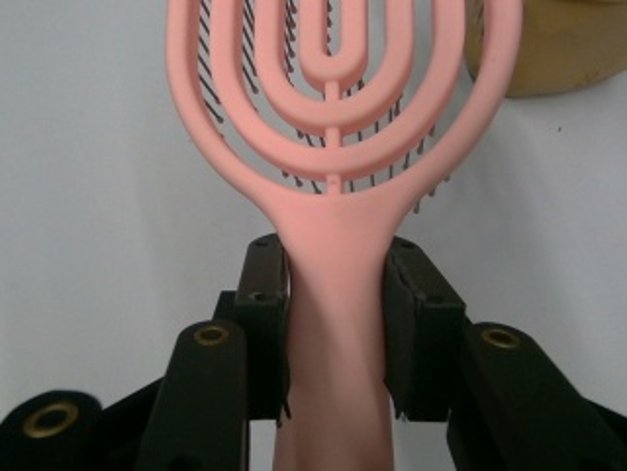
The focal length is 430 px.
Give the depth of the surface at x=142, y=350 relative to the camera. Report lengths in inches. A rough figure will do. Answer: 7 inches.
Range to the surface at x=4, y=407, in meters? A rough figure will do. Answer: 0.17 meters.
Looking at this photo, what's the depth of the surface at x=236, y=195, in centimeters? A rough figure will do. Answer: 19 centimeters.
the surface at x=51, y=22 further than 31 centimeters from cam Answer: No.
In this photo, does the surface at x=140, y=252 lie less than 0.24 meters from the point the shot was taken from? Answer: Yes.
